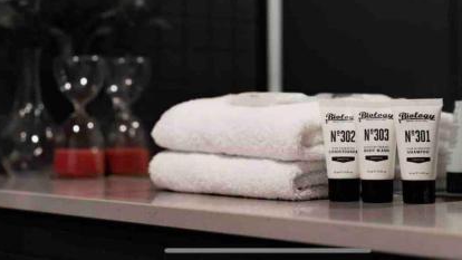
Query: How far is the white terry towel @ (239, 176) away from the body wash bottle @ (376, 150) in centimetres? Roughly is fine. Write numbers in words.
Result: seventeen centimetres
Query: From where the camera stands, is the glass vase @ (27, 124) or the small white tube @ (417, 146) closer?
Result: the small white tube
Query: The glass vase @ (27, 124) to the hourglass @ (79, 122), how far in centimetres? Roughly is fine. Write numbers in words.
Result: nine centimetres
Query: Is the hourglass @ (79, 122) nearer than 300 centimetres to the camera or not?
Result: yep
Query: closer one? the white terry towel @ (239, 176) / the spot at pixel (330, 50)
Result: the white terry towel @ (239, 176)
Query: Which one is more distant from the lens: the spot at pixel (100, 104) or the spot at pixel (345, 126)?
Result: the spot at pixel (100, 104)
